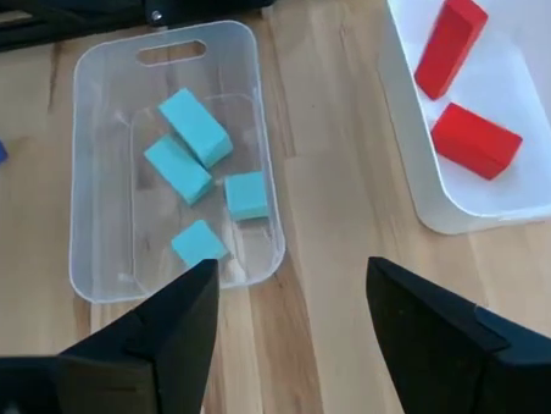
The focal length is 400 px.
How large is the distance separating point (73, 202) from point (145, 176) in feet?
0.23

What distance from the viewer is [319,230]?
12.86 inches

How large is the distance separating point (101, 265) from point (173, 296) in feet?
0.92

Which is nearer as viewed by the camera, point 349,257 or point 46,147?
point 349,257

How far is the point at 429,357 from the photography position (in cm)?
7.5

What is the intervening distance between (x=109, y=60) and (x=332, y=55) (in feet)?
0.66

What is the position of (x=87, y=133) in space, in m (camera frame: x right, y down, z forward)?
(-0.179, -0.070, 0.367)

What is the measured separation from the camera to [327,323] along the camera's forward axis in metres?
0.30

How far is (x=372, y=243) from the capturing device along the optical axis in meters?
0.32

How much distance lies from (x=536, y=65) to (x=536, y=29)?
2.9cm

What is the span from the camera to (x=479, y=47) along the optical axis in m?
0.37

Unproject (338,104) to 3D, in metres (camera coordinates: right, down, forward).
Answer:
(0.056, -0.093, 0.360)

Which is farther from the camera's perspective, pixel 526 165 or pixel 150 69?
pixel 150 69

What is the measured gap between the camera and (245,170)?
346 millimetres

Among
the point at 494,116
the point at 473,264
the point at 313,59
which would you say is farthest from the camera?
the point at 313,59

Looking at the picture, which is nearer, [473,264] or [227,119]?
[473,264]

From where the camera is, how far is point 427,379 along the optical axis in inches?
3.01

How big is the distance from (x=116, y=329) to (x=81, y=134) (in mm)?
351

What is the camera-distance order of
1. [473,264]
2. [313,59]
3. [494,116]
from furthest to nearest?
[313,59] > [494,116] > [473,264]

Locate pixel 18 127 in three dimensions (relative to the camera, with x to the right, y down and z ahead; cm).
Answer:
(-25.2, -7.8, 37.5)

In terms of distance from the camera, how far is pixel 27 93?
15.23 inches

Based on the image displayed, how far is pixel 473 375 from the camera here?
0.06 m
